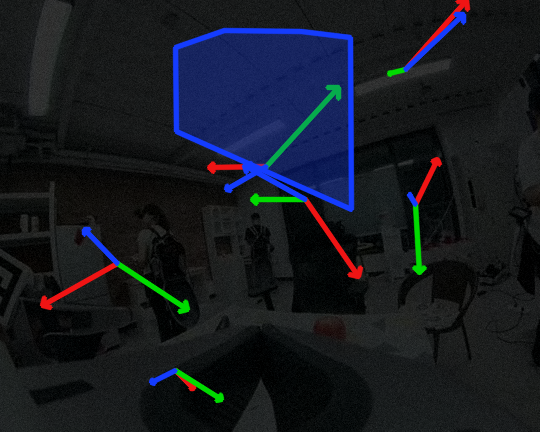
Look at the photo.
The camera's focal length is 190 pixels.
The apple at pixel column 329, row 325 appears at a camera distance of 0.39 meters.
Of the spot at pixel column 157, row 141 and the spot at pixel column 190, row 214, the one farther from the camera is the spot at pixel column 190, row 214.
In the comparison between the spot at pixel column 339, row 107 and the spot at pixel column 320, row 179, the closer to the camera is the spot at pixel column 339, row 107.
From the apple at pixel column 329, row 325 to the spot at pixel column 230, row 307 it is 0.52 meters.
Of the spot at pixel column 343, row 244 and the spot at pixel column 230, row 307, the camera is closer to the spot at pixel column 230, row 307.
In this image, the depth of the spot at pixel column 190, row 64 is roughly 1.66 meters.
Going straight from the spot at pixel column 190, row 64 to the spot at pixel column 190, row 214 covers 2.70 meters.
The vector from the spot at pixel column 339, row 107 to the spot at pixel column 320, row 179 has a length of 1.67 meters.
